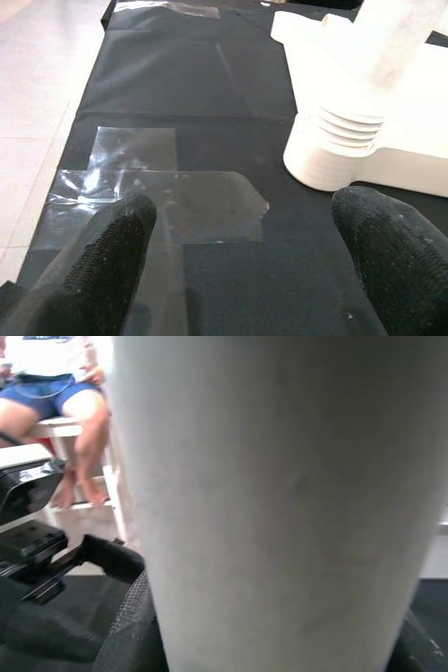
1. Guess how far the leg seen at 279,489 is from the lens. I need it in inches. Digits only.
1.8
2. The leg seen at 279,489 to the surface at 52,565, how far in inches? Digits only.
8.5
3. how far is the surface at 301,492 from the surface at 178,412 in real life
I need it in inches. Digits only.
0.9
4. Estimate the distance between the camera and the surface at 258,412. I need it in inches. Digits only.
1.7
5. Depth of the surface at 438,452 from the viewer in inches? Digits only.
1.8
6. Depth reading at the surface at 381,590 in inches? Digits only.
2.2
